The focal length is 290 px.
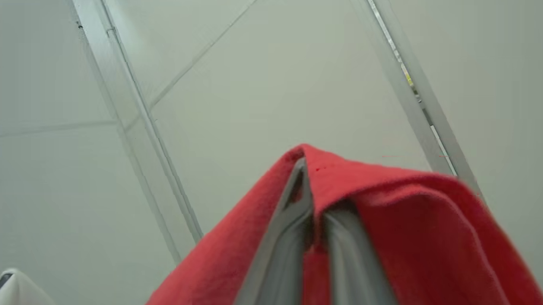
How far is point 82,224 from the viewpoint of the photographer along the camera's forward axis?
1014 millimetres

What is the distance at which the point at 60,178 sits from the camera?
1034 mm

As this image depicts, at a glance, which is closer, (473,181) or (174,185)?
(473,181)

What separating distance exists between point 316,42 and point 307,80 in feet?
0.337

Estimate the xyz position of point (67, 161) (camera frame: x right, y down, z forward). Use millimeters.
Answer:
(-696, 30, 1071)

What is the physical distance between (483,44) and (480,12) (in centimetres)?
6.2

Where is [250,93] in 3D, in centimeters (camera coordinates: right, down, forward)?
(-6.5, -18.4, 91.8)

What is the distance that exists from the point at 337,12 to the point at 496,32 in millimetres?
353

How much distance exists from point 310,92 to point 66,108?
0.873m

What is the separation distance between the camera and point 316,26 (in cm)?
73.8

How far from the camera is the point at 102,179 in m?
1.119

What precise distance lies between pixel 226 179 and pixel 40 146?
0.619 m

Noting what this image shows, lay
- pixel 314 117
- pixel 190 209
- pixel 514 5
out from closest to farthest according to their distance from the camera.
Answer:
pixel 514 5
pixel 314 117
pixel 190 209

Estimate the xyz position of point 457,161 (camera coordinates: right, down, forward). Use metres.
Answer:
(0.407, 0.022, 0.594)

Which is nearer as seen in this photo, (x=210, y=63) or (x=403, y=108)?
(x=403, y=108)

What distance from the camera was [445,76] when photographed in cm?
57.8

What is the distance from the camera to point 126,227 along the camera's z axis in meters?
1.096

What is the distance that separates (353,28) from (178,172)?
87.7 cm

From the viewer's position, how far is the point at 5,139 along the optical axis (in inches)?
38.21

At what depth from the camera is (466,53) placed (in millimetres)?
546

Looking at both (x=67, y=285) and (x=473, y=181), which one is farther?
(x=67, y=285)

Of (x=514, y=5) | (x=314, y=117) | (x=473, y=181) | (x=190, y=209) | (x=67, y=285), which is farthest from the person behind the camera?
(x=190, y=209)
